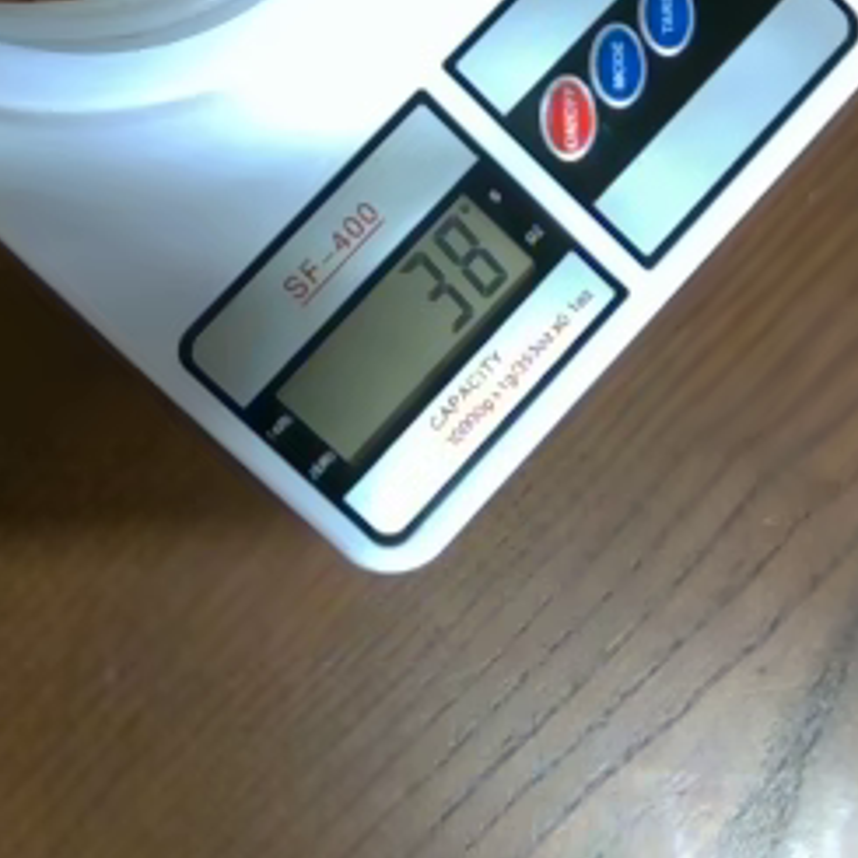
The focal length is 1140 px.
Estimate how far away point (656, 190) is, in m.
0.221
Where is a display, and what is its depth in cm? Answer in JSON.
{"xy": [457, 278], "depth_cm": 21.4}
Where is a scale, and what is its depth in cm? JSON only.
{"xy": [369, 201], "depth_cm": 21.2}
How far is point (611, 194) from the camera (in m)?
0.219
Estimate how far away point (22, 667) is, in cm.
22.0
